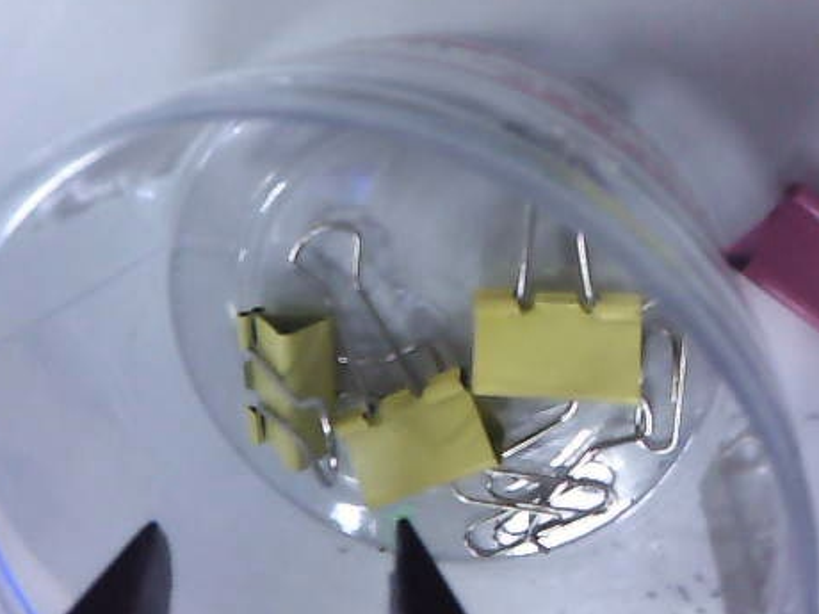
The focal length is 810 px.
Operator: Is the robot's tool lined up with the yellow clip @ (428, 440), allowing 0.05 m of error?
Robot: yes
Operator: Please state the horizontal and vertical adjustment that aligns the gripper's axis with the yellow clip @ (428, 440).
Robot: 2.0 cm to the right and 2.5 cm down
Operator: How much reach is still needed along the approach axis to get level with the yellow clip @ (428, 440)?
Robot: 3.8 cm
